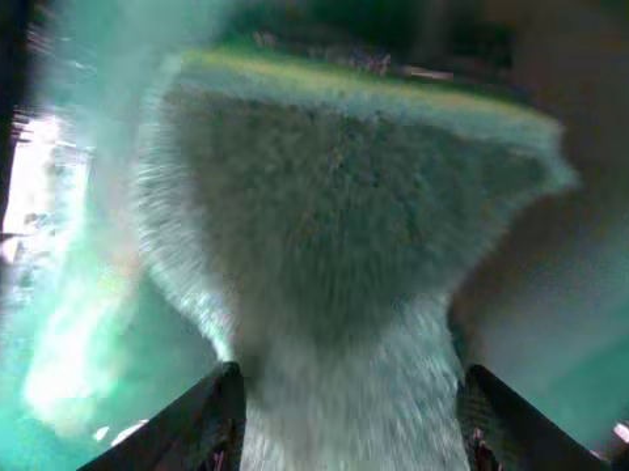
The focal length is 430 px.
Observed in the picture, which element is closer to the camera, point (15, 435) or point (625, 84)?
point (625, 84)

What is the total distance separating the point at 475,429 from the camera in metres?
0.084

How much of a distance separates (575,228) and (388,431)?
6.6 cm

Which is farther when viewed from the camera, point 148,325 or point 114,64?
point 148,325

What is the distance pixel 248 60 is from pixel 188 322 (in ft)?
0.219

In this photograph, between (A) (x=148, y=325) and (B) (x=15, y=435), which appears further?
(B) (x=15, y=435)

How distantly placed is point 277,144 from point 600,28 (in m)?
0.066

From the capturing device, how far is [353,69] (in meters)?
0.083

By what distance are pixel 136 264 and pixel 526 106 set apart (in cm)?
9.6

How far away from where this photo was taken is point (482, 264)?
97mm

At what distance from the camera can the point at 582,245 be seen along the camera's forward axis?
9.3 cm

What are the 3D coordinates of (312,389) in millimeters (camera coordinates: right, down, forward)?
(0, 37, 103)

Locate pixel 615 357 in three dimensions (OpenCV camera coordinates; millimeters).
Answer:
(78, 32, 104)

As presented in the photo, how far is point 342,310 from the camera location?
0.322 ft

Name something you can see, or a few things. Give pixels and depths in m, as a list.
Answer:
- green sponge [324, 224]: 0.093 m

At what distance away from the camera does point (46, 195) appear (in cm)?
10.5

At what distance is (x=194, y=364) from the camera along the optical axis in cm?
12.1

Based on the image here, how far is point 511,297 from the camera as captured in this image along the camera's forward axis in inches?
3.94
